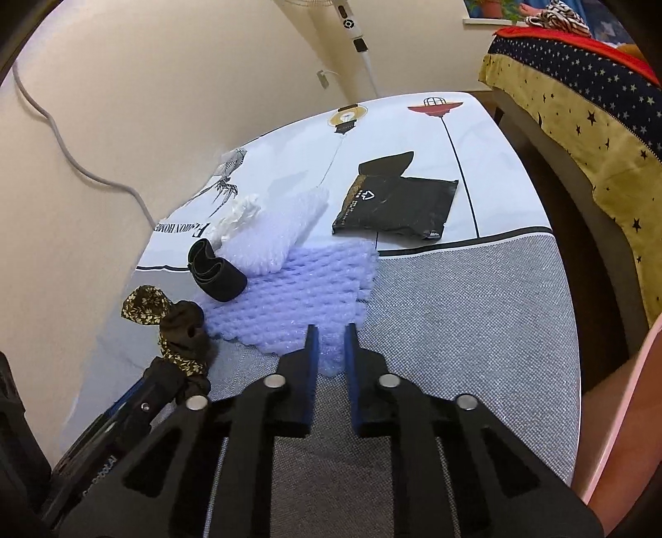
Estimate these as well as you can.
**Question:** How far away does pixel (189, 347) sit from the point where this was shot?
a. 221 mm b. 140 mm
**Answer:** b

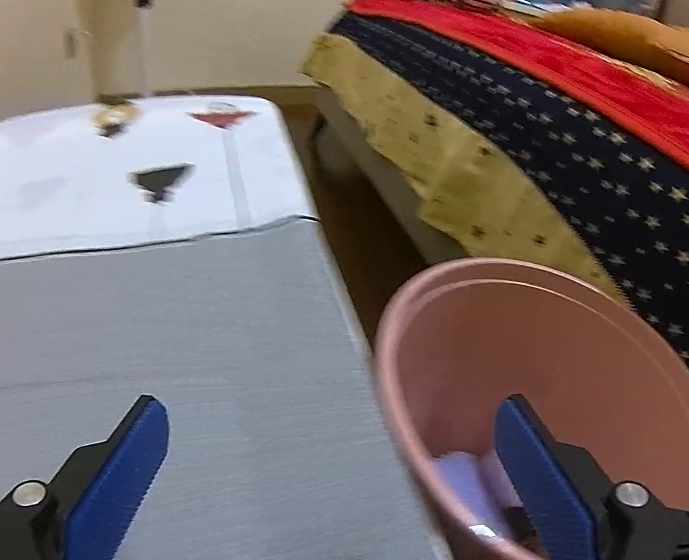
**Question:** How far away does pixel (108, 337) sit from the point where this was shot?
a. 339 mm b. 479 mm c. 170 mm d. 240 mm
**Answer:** d

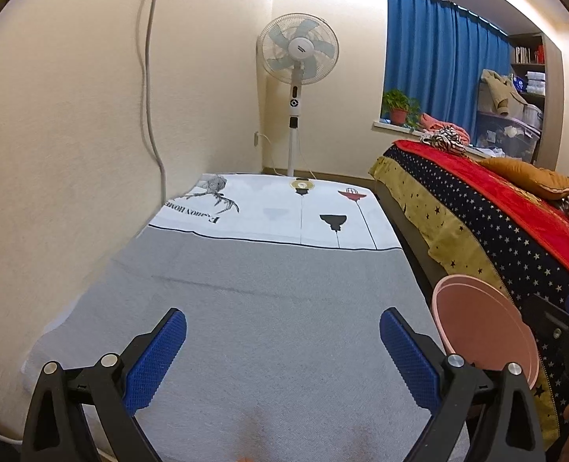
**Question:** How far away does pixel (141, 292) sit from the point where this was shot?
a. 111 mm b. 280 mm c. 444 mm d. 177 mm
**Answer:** b

